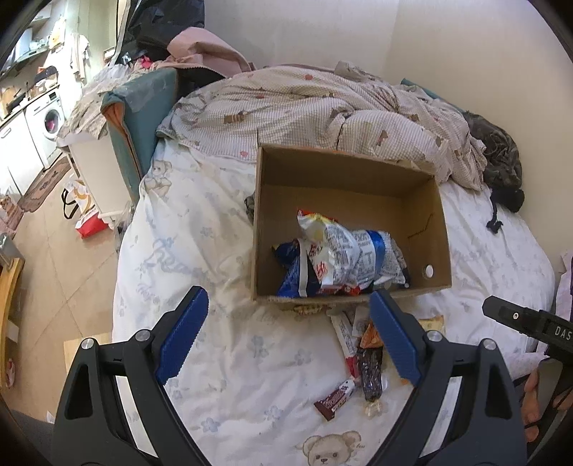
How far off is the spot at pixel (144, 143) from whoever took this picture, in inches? The camera is 16.9 in from the spot at pixel (144, 143).
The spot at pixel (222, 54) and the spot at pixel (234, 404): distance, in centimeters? Straight line: 116.5 cm.
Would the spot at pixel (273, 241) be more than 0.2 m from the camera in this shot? yep
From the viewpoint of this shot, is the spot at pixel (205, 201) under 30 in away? yep
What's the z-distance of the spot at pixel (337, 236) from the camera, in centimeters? I'd say 23.3 cm.
